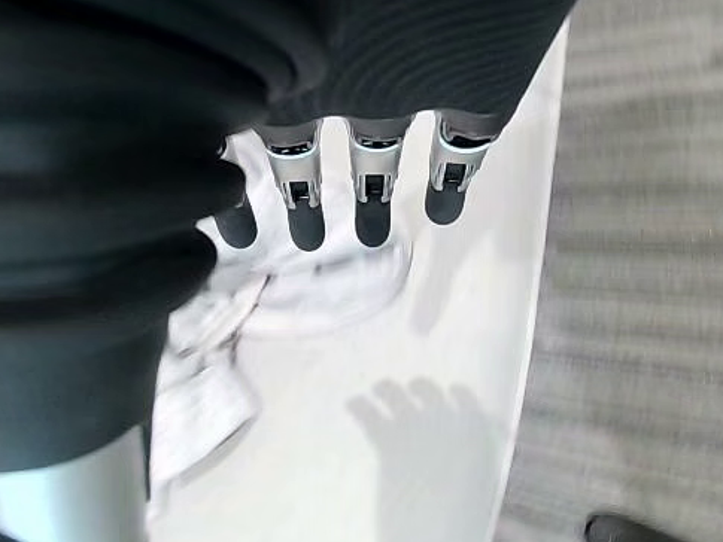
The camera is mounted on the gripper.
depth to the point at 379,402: 33 cm
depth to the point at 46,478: 7 cm
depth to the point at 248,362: 37 cm
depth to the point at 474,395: 31 cm
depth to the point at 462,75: 9 cm
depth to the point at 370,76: 8 cm
